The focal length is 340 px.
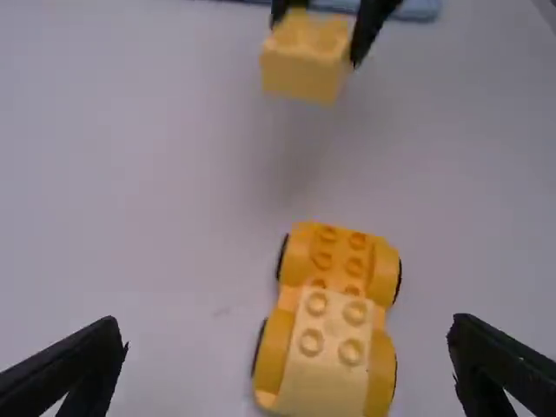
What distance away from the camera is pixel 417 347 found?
170 mm

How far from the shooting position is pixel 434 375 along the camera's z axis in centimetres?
16.2

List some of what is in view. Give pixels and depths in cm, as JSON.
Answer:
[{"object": "light yellow block", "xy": [301, 71], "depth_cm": 13.0}, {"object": "pale block", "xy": [329, 374], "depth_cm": 12.7}]

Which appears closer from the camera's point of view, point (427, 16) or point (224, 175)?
point (224, 175)

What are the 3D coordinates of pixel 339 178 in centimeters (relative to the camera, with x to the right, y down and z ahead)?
(3.8, -2.3, 23.8)

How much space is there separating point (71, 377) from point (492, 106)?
1.141 ft

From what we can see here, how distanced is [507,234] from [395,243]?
75mm

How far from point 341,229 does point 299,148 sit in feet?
0.298

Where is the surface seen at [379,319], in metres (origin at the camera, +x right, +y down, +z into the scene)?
(0.044, 0.050, 0.158)

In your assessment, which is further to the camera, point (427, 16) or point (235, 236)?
point (427, 16)

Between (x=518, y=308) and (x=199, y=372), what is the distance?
172 millimetres

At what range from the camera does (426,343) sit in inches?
6.74

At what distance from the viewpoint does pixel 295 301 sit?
0.526 ft

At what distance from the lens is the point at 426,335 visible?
6.83 inches

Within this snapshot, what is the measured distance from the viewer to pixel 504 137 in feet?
0.895

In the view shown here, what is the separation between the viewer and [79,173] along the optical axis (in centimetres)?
23.2

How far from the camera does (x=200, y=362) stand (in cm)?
16.2

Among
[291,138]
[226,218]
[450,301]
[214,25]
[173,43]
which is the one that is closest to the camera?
[450,301]
